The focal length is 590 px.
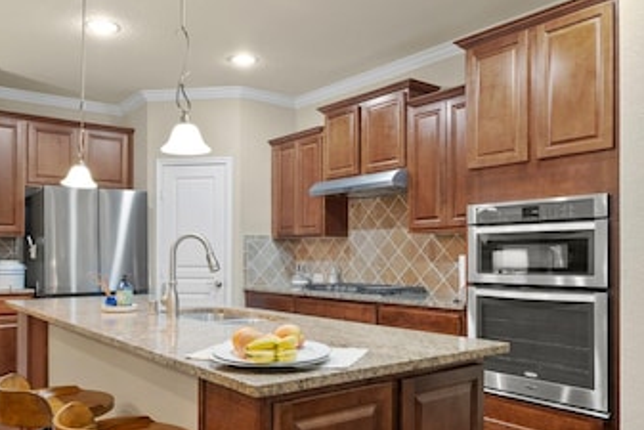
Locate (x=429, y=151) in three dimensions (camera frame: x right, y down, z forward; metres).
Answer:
(0.70, -0.40, 4.13)

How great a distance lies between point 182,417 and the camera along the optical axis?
1.96 metres

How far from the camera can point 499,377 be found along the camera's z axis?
3297 millimetres

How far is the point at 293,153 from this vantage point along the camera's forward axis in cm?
532

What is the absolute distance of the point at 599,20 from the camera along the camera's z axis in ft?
9.94

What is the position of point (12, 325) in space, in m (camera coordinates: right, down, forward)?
(-2.56, 0.91, 4.62)

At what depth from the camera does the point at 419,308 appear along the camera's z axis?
3.73 m

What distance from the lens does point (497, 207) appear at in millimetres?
3362

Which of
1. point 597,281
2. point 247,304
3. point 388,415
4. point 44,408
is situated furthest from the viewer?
point 247,304

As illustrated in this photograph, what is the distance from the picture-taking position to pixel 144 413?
2.25m

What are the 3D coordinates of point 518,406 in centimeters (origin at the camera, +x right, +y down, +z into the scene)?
(105, 104, 320)

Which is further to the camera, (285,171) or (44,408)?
(285,171)

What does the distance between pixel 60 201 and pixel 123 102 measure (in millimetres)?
1394

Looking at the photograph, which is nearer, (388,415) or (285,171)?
(388,415)

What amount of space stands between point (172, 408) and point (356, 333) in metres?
0.72

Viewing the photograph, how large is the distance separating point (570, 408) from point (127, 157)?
4.27 meters

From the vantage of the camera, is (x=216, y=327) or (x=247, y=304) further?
(x=247, y=304)

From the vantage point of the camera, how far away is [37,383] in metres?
3.29

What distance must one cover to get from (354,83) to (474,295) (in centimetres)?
251

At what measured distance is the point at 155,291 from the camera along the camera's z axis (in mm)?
5332

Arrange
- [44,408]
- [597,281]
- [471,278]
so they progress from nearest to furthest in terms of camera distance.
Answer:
[44,408]
[597,281]
[471,278]

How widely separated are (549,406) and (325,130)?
273cm

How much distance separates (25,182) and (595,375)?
4.48 m
